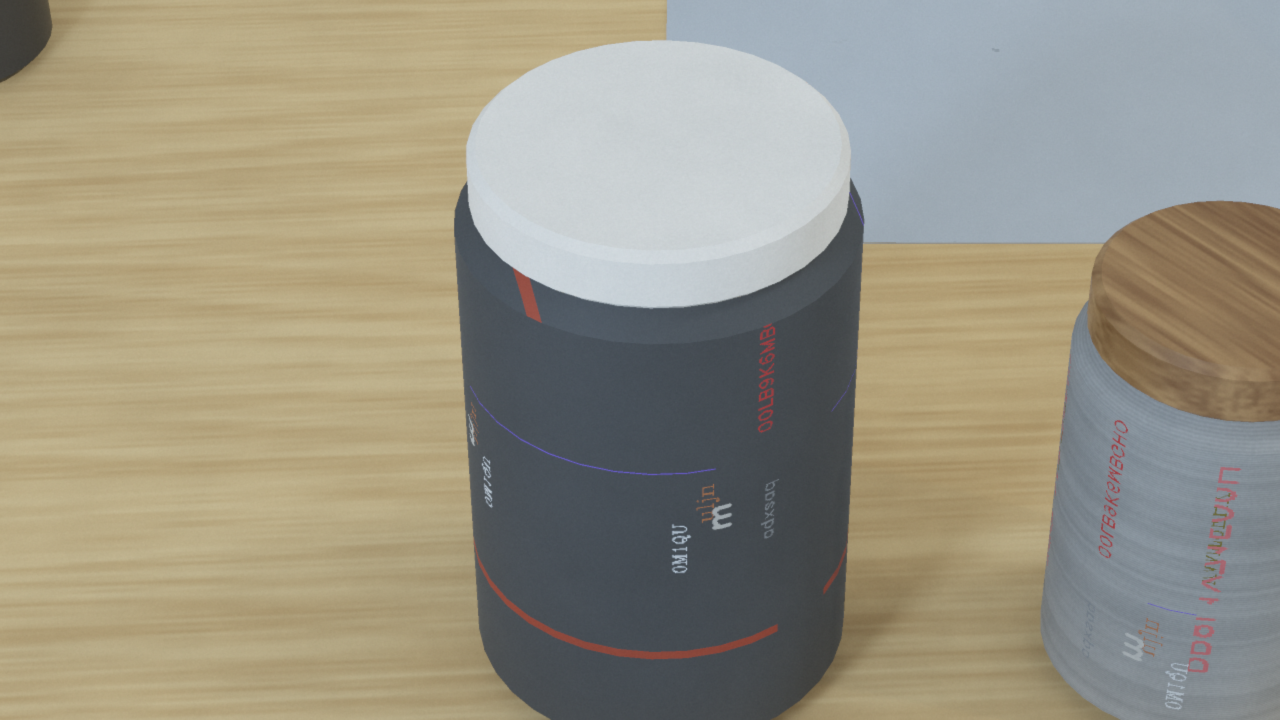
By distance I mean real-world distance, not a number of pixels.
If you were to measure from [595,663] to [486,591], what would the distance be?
0.04 m

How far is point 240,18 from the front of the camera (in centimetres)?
91.3

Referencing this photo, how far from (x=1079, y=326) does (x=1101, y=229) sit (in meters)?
0.19

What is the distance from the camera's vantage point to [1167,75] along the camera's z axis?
0.88 metres

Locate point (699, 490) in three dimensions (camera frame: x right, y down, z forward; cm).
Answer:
(1.3, 2.8, 60.6)

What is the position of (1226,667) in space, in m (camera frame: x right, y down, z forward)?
(0.134, 0.070, 0.642)

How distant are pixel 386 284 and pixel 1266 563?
28.6 cm

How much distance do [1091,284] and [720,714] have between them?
13.2cm

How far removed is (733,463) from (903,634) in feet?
0.36

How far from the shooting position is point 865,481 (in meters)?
0.74

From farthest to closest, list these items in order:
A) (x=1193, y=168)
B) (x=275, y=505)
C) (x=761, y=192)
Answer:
1. (x=1193, y=168)
2. (x=275, y=505)
3. (x=761, y=192)

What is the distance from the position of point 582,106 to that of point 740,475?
0.09 m

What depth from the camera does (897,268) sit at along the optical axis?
0.81 m

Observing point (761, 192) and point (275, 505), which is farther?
point (275, 505)

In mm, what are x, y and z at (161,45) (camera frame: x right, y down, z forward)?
(-154, -101, 901)

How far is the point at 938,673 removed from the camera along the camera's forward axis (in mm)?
681

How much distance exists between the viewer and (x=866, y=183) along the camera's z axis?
0.84 metres

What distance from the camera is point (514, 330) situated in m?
0.59

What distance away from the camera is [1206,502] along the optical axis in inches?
24.05

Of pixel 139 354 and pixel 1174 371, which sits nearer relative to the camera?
pixel 1174 371

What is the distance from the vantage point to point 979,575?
708 mm

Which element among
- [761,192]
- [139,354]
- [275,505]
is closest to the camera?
[761,192]
